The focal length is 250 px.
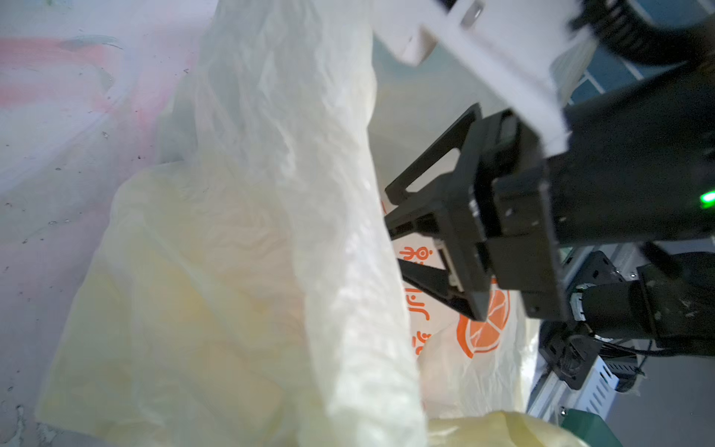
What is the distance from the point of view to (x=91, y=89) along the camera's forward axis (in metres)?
0.25

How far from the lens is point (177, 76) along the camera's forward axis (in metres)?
0.28

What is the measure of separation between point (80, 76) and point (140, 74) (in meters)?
0.05

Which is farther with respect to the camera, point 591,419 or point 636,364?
point 636,364

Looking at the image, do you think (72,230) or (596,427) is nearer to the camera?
(72,230)

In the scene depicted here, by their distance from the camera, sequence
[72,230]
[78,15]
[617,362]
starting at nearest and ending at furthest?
[72,230] → [78,15] → [617,362]

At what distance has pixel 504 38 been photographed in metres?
0.07

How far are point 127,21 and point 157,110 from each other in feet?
0.36

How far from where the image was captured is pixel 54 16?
25.7 cm

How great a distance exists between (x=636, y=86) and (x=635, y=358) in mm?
442

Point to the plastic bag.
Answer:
[271,232]

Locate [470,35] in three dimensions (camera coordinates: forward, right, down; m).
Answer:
(0.069, 0.033, -0.053)

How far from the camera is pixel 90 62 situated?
25.5cm

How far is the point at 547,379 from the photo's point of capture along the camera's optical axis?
0.991 ft

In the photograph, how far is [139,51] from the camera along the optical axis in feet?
0.90

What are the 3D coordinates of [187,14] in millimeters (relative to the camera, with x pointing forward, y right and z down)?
(303, -196, -256)

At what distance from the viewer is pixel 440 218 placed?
0.08 metres
